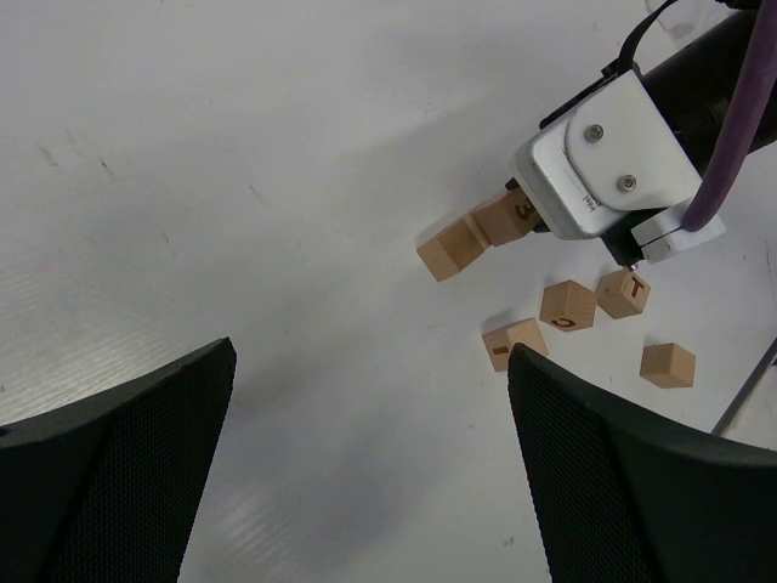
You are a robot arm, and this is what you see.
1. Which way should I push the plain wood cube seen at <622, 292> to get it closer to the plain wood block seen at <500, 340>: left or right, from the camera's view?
left
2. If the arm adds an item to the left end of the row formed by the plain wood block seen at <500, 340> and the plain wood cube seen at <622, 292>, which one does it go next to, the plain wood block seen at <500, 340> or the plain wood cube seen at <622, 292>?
the plain wood block
